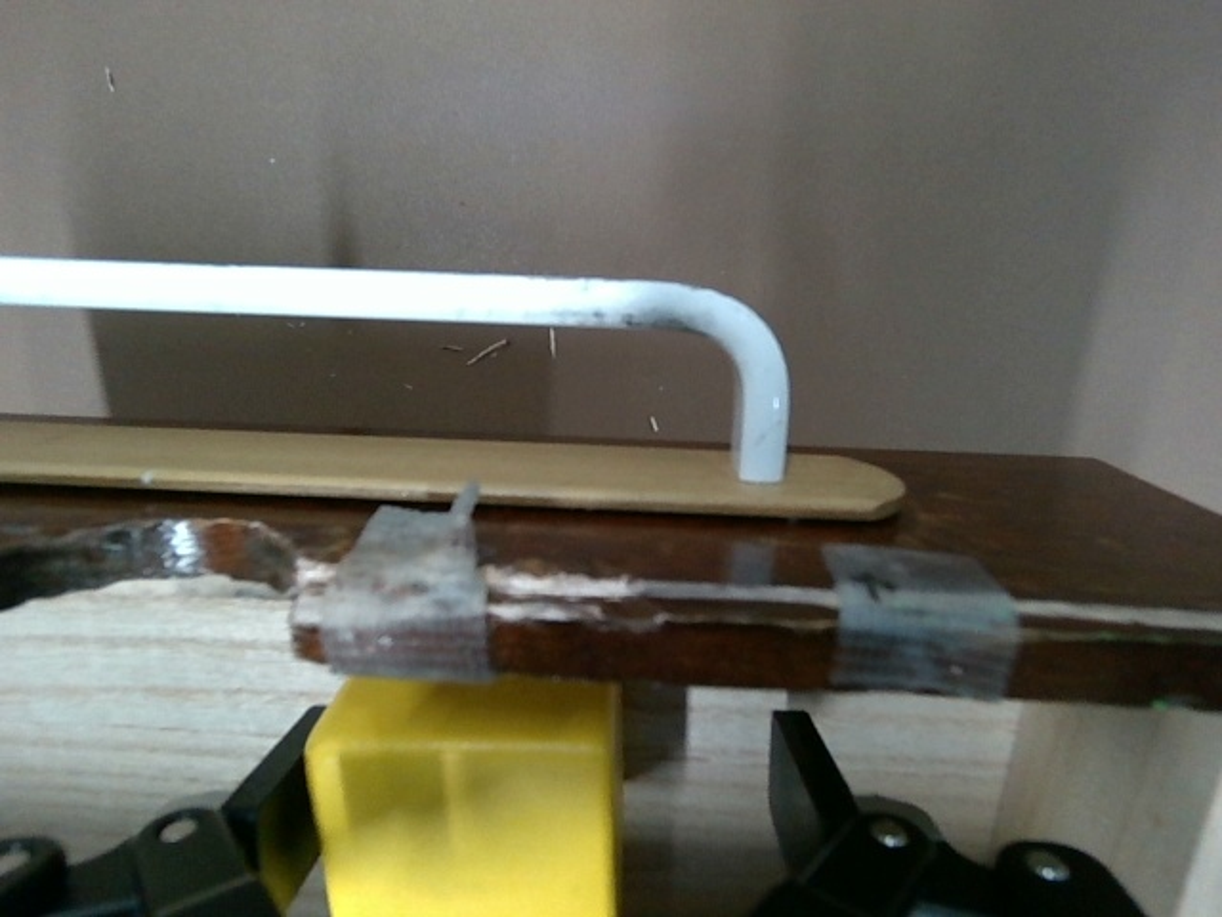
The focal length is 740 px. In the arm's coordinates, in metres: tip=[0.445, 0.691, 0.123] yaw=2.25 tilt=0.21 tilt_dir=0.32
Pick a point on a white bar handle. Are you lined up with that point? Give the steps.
White bar handle: pixel (31, 281)
Spot straight below the gripper: (567, 730)
Offset right in the picture ≈ -0.075 m
Offset up in the picture ≈ 0.099 m
Picture right, in the arm's axes = (cos(yaw), sin(yaw)) = (cos(2.25), sin(2.25)) = (-0.628, 0.778)
Picture up, in the arm's axes = (-sin(yaw), cos(yaw)) = (-0.778, -0.628)
Move = offset right × picture right + offset up × picture up = -0.075 × (-0.628, 0.778) + 0.099 × (-0.778, -0.628) = (-0.030, -0.121) m
Goal = tip + move = (0.445, 0.691) + (-0.030, -0.121) = (0.415, 0.570) m
Distance to move = √((-0.030)² + (-0.121)²) = 0.125 m
Lined up (within 0.02 m)? 0.125 ≥ 0.02, so no
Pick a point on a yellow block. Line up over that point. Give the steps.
Yellow block: pixel (464, 797)
Spot straight below the gripper: (567, 730)
Offset right in the picture ≈ -0.011 m
Offset up in the picture ≈ 0.019 m, ignoring height (the point only appears below the landing spot because of the viewpoint)
Picture right, in the arm's axes = (cos(yaw), sin(yaw)) = (cos(2.25), sin(2.25)) = (-0.628, 0.778)
Picture up, in the arm's axes = (-sin(yaw), cos(yaw)) = (-0.778, -0.628)
Move = offset right × picture right + offset up × picture up = -0.011 × (-0.628, 0.778) + 0.019 × (-0.778, -0.628) = (-0.008, -0.020) m
Goal = tip + move = (0.445, 0.691) + (-0.008, -0.020) = (0.437, 0.671) m
Distance to move = √((-0.008)² + (-0.020)²) = 0.022 m
Lined up before moving (within 0.02 m)? 0.022 ≥ 0.02, so no
